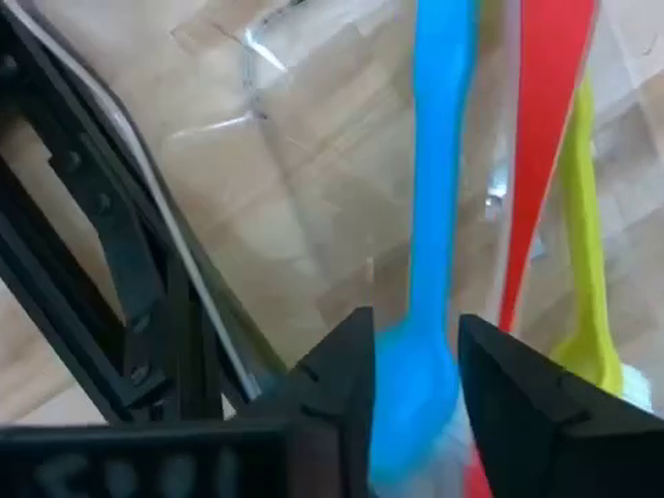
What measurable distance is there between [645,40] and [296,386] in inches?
7.39

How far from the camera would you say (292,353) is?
0.714 feet

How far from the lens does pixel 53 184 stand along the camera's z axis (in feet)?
0.729

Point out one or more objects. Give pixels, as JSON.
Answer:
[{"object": "yellow brush", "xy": [585, 263]}, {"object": "red brush", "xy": [548, 126]}, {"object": "blue brush", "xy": [437, 166]}]

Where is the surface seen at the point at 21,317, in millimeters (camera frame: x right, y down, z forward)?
(-157, 35, 244)

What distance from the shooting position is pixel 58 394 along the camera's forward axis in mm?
248

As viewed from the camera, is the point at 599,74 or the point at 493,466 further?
the point at 599,74

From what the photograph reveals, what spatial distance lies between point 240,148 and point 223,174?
1.4 cm

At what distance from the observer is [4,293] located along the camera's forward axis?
24.3 centimetres

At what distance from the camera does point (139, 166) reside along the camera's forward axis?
0.203 meters

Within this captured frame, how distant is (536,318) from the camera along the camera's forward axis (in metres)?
0.189

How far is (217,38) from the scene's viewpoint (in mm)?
196

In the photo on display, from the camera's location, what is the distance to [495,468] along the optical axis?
7.7 cm

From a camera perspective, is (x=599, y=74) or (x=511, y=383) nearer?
(x=511, y=383)

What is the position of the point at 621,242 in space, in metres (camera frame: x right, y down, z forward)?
(0.122, -0.003, 0.177)

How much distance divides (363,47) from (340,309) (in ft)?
0.373

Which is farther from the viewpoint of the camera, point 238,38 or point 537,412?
point 238,38

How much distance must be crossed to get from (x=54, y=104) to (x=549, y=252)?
0.209m
